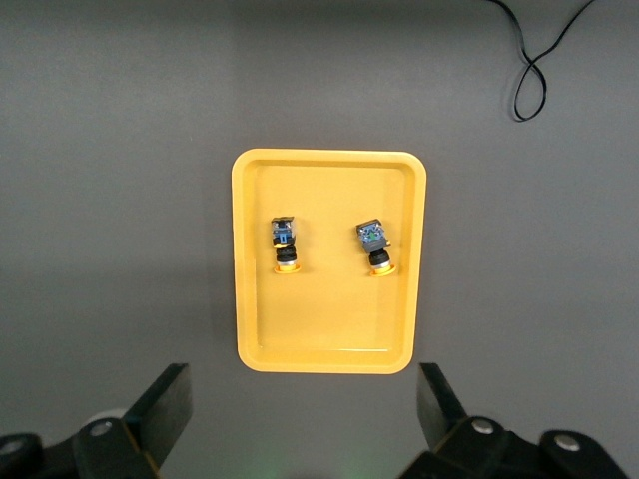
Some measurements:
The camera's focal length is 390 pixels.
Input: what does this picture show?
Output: two small objects with blue, black and yellow parts sit in a yellow tray on a grey surface, with black gripper parts at the bottom and a black cable at the top right.
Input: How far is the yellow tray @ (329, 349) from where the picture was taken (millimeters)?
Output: Depth: 611 millimeters.
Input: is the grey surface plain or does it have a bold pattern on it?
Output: it's plain, with no bold pattern.
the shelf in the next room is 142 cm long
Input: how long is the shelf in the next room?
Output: the shelf in the next room is 142 cm long.
